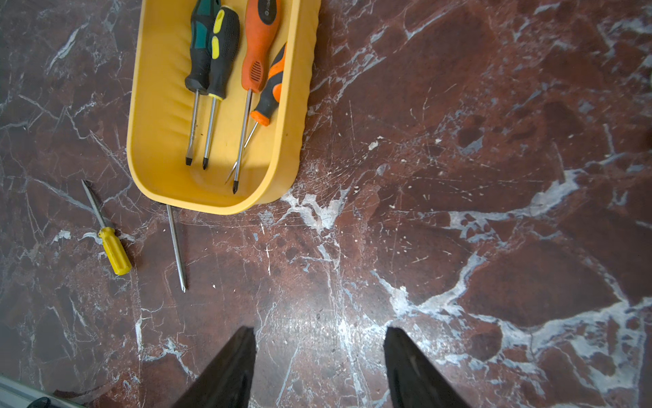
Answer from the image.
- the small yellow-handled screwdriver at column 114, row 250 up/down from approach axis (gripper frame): Down 94 millimetres.
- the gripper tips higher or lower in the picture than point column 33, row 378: Higher.
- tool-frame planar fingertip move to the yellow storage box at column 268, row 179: Left 37 millimetres, up 29 millimetres.
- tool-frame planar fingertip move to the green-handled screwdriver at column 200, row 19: Left 123 millimetres, up 143 millimetres.
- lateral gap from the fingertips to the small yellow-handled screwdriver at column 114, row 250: Left 267 millimetres.
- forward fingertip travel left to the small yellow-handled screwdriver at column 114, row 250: 178 millimetres.
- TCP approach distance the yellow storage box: 94 millimetres.
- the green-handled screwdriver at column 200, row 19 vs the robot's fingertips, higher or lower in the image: Higher.
